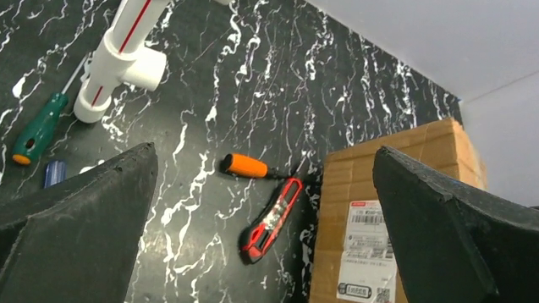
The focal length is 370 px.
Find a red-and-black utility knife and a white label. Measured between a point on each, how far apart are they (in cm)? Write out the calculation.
Red-and-black utility knife: pixel (257, 238), depth ≈ 48.7 cm
White label: pixel (367, 271), depth ≈ 44.3 cm
Offset across the image ≈ 13.8 cm
Depth offset = 48.7 − 44.3 = 4.4 cm
Straight-line distance = √(offset across the image² + depth offset²) = √(13.8² + 4.4²) = 14.5 cm
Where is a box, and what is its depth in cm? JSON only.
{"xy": [437, 144], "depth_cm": 47.4}
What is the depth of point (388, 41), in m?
0.894
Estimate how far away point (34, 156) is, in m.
0.375
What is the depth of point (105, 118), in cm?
45.1
